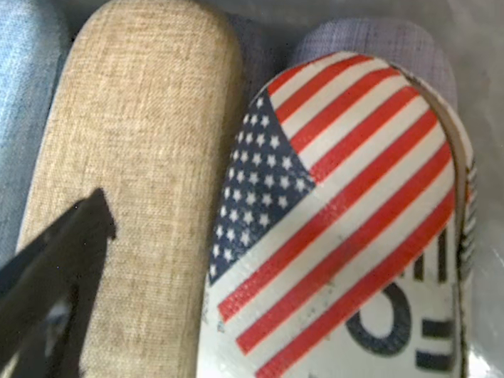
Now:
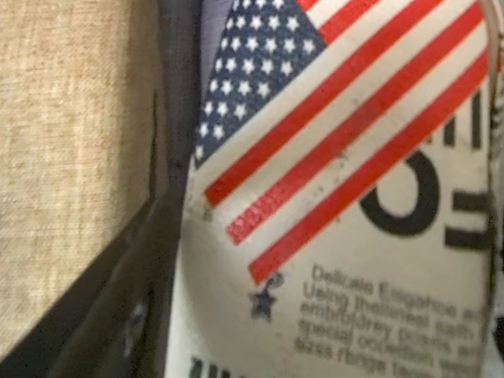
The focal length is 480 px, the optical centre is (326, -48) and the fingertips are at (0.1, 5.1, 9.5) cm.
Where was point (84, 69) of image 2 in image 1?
[186, 137]
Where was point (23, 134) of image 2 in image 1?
[131, 187]
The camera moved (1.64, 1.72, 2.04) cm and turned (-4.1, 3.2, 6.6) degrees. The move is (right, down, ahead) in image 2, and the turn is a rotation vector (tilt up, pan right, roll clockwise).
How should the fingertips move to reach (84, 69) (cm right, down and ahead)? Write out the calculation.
In image 1: (186, 137)
Lens distortion: small
Without the rotation = (186, 137) rotated by (4.1, -3.2, -6.6) degrees = (181, 117)
Shift in x = 181 − 84 = 97 px
Pixels from centre = 181 − 326 = -145 px
Depth = (focal length × move right − pixels from centre × move ahead) ÷ shift = (480 × 1.64 − (-145) × 2.04) ÷ 97 = (787.2 − (-295.8)) ÷ 97 = 1083 ÷ 97 = 11.2 cm
Right of the camera ≈ -5.7 cm
Down from the camera ≈ 2.5 cm
From the fingertips = (right, down, depth) − fingertips = (-5.7, 2.5, 11.2) − (0.1, 5.1, 9.5) = (-5.8, -2.6, 1.7) cm
Between the fingers? no
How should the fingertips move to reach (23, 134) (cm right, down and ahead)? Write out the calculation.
In image 1: (131, 187)
Lens distortion: small
Without the rotation = (131, 187) rotated by (4.1, -3.2, -6.6) degrees = (133, 172)
Shift in x = 133 − 23 = 110 px
Pixels from centre = 133 − 326 = -193 px
Depth = (focal length × move right − pixels from centre × move ahead) ÷ shift = (480 × 1.64 − (-193) × 2.04) ÷ 110 = (787.2 − (-393.72)) ÷ 110 = 1180.92 ÷ 110 = 10.7 cm
Right of the camera ≈ -6.8 cm
Down from the camera ≈ 3.8 cm
From the fingertips = (right, down, depth) − fingertips = (-6.8, 3.8, 10.7) − (0.1, 5.1, 9.5) = (-6.9, -1.3, 1.2) cm
Between the fingers? no
